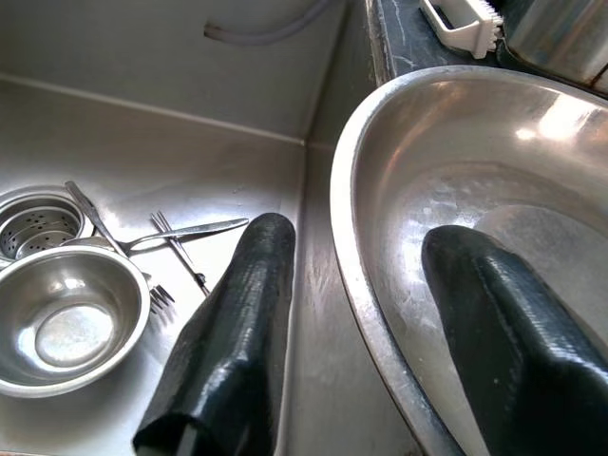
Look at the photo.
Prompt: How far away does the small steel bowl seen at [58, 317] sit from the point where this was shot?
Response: approx. 12.9 inches

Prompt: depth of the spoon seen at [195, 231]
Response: approx. 15.7 inches

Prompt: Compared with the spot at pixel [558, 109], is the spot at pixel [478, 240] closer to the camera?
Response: yes

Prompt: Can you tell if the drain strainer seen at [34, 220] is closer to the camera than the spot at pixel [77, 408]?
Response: no

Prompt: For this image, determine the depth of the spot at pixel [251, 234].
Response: approx. 3.4 inches

